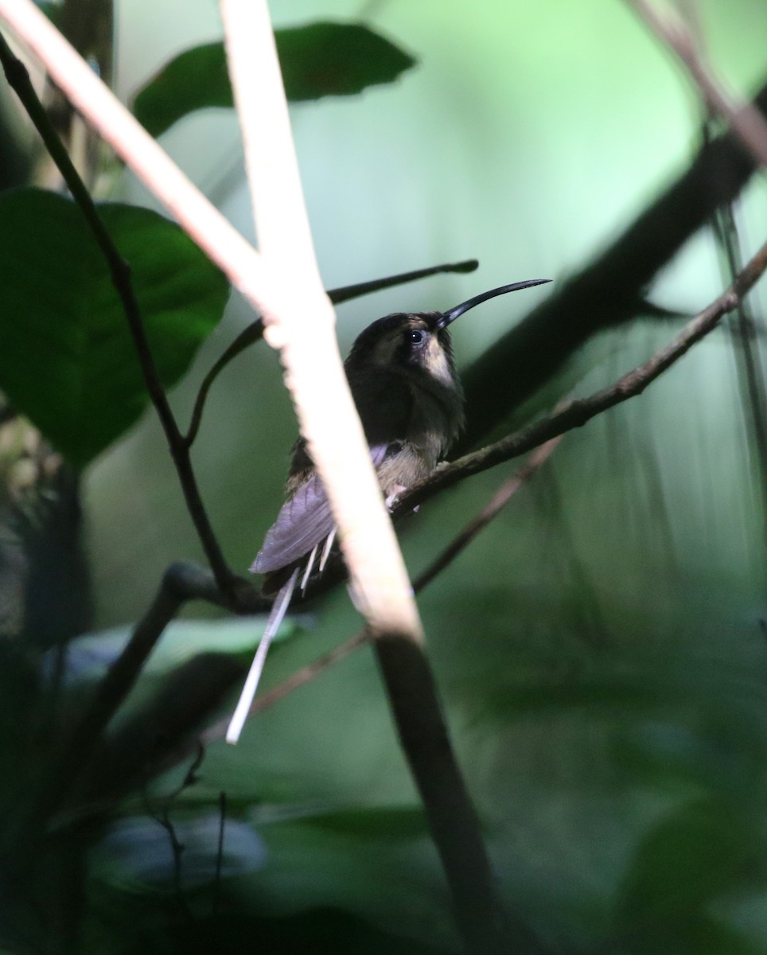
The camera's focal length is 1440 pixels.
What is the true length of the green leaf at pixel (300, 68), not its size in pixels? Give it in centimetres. around 7.5 cm
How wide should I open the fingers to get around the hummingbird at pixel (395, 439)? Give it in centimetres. 3.9 cm wide.
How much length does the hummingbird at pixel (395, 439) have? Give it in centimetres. Around 16.6 cm, longest side.
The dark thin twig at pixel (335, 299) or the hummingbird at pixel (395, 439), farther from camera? The hummingbird is deeper.
